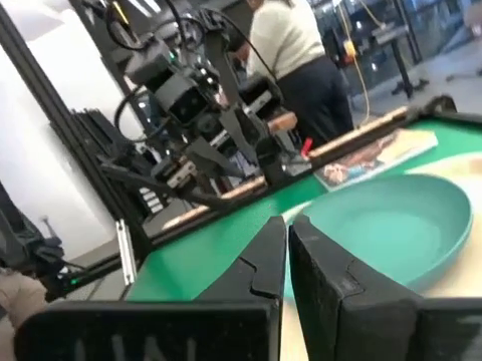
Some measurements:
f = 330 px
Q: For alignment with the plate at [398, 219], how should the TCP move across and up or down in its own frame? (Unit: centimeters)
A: right: 16.7 centimeters, then down: 14.3 centimeters
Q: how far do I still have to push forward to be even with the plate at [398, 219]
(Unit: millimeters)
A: about 282 millimeters
